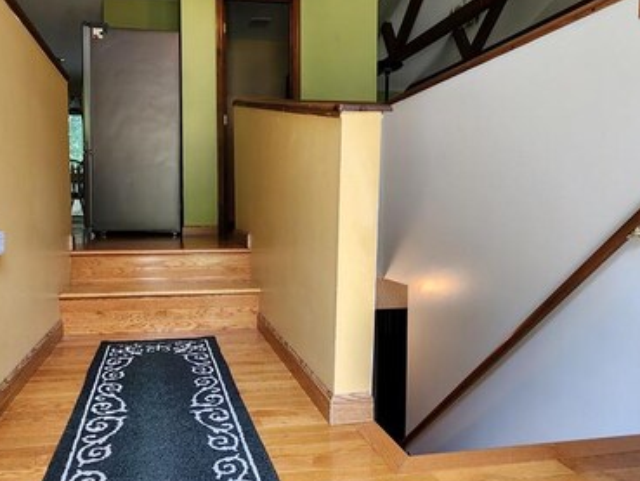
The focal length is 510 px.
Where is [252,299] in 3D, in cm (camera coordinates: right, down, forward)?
(-38, 32, 275)

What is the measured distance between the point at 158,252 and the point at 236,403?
137cm

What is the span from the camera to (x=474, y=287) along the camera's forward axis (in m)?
2.92

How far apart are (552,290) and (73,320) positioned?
2.27 metres

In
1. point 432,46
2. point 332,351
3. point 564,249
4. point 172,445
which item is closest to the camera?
point 172,445

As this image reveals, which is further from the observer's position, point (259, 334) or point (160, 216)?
point (160, 216)

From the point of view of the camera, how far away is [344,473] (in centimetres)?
145

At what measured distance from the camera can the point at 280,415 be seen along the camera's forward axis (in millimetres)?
1767

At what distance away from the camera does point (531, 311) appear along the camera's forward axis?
2538 mm

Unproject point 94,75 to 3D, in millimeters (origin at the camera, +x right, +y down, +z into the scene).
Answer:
(-1736, -1272, 3671)

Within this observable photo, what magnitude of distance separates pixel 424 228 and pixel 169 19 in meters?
3.44

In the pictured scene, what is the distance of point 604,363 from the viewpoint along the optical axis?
220 centimetres

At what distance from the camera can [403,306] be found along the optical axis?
349cm

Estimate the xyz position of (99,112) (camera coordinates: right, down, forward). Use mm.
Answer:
(-1716, -1002, 3722)

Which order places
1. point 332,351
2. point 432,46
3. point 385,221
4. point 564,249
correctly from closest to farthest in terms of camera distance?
1. point 332,351
2. point 564,249
3. point 385,221
4. point 432,46

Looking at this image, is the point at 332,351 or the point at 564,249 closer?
the point at 332,351

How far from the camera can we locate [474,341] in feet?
9.64

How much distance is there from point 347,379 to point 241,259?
4.96 feet

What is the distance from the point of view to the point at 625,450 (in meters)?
1.71

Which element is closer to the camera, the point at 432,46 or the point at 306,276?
the point at 306,276

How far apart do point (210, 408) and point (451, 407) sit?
1801 millimetres

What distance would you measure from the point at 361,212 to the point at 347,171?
0.47 feet

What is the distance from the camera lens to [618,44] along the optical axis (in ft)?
7.01
